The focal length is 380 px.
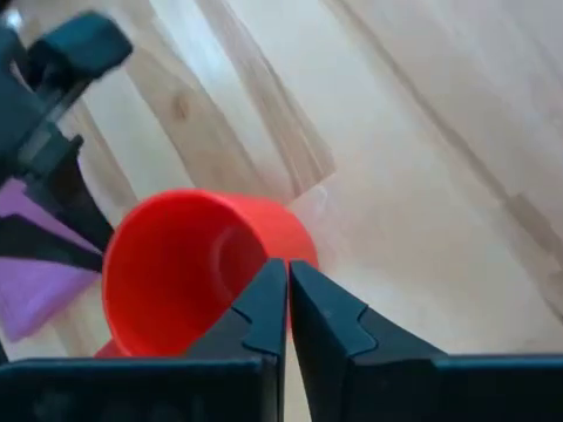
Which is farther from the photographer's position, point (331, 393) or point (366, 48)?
point (366, 48)

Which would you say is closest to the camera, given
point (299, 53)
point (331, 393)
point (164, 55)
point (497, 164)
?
point (331, 393)

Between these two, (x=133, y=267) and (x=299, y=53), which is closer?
(x=133, y=267)

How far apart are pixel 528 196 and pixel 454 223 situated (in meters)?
0.04

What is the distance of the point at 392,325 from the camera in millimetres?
71

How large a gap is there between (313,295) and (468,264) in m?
0.15

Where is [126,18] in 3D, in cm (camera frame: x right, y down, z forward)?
(-11.3, -14.0, 27.1)

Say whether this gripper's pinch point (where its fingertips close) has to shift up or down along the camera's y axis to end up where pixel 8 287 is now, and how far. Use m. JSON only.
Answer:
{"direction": "down", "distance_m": 0.042}

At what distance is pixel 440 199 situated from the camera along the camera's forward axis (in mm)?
209

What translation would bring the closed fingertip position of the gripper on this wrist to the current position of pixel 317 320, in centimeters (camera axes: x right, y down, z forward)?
(0.2, 0.4, -3.0)

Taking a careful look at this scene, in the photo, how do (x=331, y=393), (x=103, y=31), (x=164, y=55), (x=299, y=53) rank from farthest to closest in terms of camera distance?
(x=164, y=55), (x=299, y=53), (x=103, y=31), (x=331, y=393)

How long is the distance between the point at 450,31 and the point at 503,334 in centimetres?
16.2

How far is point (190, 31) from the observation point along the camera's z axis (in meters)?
0.26

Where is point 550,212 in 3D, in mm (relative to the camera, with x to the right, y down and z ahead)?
(133, 1, 194)

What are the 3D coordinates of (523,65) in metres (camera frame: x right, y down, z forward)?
(0.122, -0.074, 0.198)

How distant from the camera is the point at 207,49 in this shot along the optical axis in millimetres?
251

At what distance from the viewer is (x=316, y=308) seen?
0.260 feet

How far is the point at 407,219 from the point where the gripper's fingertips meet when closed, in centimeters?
12.3

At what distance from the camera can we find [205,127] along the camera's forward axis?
0.25m

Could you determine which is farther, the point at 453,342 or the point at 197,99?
the point at 197,99

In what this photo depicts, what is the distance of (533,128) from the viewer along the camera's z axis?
19.6 cm

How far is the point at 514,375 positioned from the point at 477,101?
0.652 feet

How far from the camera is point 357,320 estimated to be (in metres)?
0.07

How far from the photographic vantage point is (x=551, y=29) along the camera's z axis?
194 mm

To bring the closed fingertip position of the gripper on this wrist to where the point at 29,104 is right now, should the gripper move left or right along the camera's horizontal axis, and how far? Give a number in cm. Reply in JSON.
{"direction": "left", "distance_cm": 8.9}

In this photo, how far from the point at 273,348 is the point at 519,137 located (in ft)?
0.63

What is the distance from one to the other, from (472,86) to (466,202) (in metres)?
0.06
